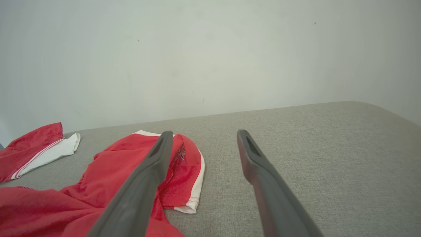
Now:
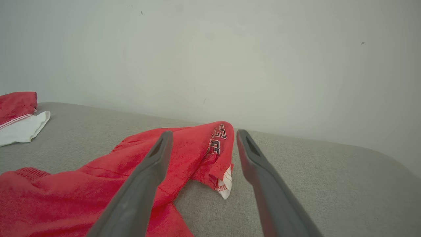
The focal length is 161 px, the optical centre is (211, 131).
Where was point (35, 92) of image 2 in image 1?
[60, 123]
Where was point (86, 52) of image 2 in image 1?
[94, 83]
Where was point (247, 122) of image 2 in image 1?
[243, 110]
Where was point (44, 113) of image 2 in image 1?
[75, 134]
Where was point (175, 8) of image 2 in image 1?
[165, 32]
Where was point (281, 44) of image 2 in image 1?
[253, 40]
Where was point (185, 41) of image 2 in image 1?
[177, 55]
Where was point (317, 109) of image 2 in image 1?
[295, 84]
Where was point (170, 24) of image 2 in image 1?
[163, 45]
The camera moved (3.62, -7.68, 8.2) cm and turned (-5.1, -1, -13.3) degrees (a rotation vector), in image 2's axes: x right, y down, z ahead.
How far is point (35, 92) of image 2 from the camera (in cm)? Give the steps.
Match in image 1: (60, 123)
Lens distortion: too large to triangulate
Depth ≈ 44.1 cm
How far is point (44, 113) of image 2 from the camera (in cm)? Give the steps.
Match in image 1: (75, 134)
Lens distortion: too large to triangulate
Depth ≈ 38.3 cm
